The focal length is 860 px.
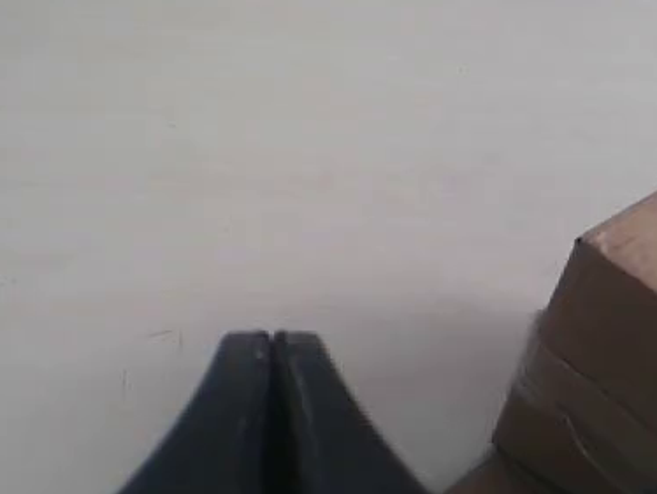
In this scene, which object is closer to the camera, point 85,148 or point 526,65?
point 85,148

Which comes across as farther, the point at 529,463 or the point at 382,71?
the point at 382,71

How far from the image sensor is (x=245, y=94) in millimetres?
520

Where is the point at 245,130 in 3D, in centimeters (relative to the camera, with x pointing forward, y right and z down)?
(48.8, -4.8, -6.6)

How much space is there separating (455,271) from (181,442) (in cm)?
34.9

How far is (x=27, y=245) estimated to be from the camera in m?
0.386

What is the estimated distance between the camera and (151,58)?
0.534 meters

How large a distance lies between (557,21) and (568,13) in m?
0.024

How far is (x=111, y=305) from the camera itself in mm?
368

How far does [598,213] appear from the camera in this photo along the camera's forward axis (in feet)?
1.602

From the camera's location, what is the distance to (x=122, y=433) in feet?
1.054

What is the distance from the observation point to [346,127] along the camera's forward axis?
0.511 m

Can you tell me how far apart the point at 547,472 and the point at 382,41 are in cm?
36.1

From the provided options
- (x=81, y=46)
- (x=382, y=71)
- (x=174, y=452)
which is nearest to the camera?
(x=174, y=452)

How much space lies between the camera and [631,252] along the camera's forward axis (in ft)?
0.918

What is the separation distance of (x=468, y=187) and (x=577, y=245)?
204 mm

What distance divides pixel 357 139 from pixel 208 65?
113 mm

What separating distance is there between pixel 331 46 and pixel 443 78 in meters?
0.080

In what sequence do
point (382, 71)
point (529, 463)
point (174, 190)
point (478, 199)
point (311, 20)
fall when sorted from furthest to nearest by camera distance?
point (311, 20) > point (382, 71) > point (478, 199) > point (174, 190) > point (529, 463)

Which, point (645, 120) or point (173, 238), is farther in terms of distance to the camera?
point (645, 120)

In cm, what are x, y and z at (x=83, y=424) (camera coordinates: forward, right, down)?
(32.1, -9.0, 6.5)

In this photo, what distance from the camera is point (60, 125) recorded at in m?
0.460

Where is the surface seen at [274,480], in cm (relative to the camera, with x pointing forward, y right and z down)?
(10.2, -0.6, 2.6)
